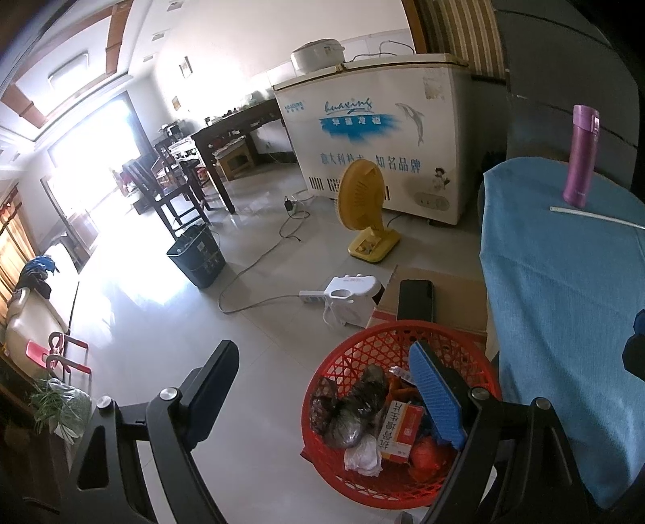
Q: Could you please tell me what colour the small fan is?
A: Yellow.
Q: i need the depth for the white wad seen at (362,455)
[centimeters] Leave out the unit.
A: 23.0
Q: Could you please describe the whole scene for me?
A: This is a tilted, wide-angle view of a bright room with a shiny pale floor, where a basket of mixed items sits near two dark grippers. A small fan, a power strip and a large white chest with blue writing are further back, and a blue-covered surface is on the right. A dark table, chairs and a bright opening can be seen in the background.
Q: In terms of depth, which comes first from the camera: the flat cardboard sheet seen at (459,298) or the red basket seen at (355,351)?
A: red basket
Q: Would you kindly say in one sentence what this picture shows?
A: It shows a room seen from between two dark grippers, with a basket of assorted items on the floor, a small fan, a large white chest and some furniture.
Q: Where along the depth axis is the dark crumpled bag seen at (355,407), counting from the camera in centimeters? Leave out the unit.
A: 26.6
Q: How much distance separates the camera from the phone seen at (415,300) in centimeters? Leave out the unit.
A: 46.7
